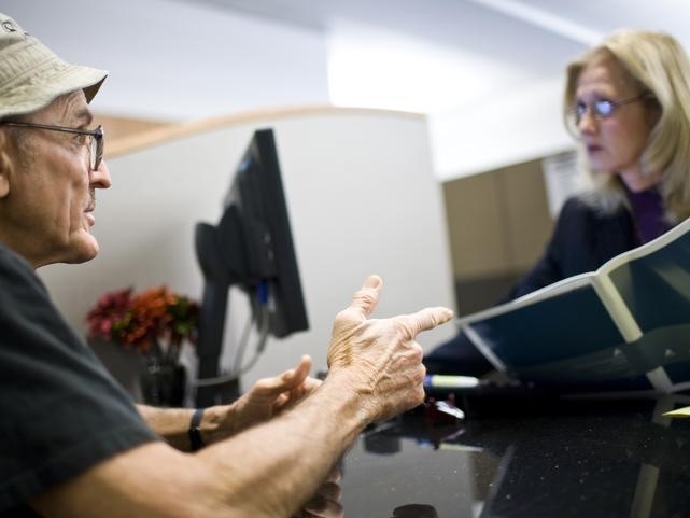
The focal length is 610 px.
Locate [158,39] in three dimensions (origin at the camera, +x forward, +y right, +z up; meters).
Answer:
(3.36, -1.03, 1.21)

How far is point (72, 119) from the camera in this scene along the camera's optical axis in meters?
0.75

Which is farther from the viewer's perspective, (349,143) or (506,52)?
(506,52)

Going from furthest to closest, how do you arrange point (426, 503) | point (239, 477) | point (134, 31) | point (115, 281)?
point (134, 31) > point (115, 281) > point (426, 503) > point (239, 477)

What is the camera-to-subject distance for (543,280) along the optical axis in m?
1.42

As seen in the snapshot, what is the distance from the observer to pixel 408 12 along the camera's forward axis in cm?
348

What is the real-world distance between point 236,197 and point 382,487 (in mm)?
836

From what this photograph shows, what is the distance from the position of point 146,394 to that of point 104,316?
21 centimetres

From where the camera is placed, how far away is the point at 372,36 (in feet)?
12.3

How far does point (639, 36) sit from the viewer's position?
1.31 m

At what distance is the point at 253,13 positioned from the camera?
348 cm

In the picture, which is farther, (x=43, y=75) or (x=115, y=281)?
(x=115, y=281)

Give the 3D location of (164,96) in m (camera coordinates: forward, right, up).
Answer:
(3.70, -1.10, 0.99)

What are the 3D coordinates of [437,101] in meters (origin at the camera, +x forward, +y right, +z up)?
(5.25, 0.78, 1.33)

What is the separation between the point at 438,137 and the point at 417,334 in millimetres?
5350

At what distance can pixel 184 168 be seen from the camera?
5.32 feet

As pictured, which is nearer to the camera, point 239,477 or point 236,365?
point 239,477

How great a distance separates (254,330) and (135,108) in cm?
252

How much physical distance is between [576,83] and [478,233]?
183 cm

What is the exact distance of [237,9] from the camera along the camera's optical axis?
11.2ft

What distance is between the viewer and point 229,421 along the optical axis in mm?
843

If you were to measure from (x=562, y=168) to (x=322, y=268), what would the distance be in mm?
1790

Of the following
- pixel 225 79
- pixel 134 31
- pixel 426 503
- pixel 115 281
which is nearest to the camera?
pixel 426 503
